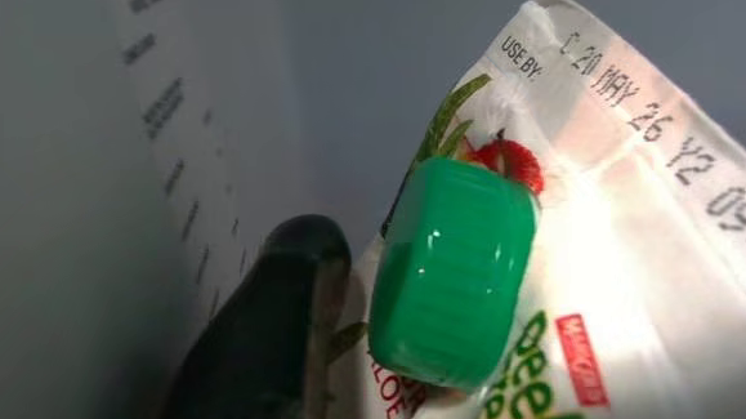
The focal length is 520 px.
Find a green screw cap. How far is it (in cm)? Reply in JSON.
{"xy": [451, 271], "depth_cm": 6.1}
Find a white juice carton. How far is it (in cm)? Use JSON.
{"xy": [595, 295], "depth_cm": 6.3}
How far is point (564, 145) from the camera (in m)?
0.07
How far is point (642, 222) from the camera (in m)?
0.06
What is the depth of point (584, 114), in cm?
7.3
